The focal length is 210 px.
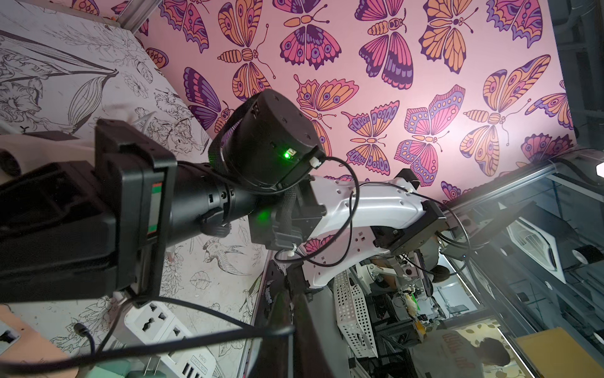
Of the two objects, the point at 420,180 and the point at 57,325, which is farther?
the point at 420,180

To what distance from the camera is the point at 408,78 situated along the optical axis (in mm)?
609

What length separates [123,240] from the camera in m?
0.105

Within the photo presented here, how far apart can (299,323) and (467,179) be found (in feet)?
2.895

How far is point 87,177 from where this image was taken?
118 millimetres

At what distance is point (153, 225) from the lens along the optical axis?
0.375 feet

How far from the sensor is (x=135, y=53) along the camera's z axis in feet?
1.834

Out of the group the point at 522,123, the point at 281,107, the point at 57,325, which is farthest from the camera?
the point at 522,123

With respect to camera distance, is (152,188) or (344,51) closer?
(152,188)

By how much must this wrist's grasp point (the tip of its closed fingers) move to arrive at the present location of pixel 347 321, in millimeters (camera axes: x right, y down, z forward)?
(206, 427, 697)

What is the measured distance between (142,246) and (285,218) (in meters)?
0.124

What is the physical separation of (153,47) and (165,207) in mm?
730

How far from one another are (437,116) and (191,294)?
2.555 ft

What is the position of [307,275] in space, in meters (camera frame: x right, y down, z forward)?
(0.037, 0.200, 0.502)

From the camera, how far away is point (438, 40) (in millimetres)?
569

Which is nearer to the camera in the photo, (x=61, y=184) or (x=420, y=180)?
(x=61, y=184)

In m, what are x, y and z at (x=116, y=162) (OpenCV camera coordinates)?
(-0.084, -0.010, 0.102)

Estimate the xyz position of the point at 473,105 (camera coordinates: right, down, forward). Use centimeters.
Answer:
(54.0, -22.2, 62.7)

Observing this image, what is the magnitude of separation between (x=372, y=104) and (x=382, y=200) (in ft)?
1.478

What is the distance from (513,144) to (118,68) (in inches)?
43.93

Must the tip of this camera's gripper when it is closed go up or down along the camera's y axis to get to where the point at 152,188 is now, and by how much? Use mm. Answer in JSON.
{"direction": "up", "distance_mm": 49}

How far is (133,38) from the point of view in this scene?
1.926 ft

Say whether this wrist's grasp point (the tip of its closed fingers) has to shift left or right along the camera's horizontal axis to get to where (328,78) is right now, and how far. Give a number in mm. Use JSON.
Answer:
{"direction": "right", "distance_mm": 108}

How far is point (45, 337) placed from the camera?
0.222m

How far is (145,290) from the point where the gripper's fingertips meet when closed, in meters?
0.099

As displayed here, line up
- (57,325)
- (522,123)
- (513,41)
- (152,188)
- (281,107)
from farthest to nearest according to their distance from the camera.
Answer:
(522,123) > (513,41) > (57,325) > (281,107) > (152,188)

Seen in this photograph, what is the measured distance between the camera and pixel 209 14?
58.2 centimetres
